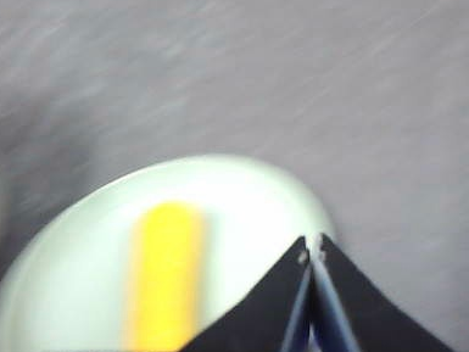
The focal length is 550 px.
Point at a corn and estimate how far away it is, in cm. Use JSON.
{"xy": [166, 274], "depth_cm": 32.3}
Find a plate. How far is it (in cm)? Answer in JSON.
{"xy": [73, 268], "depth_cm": 36.8}
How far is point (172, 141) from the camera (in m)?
0.47
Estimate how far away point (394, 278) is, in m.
0.35
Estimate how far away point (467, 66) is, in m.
0.51
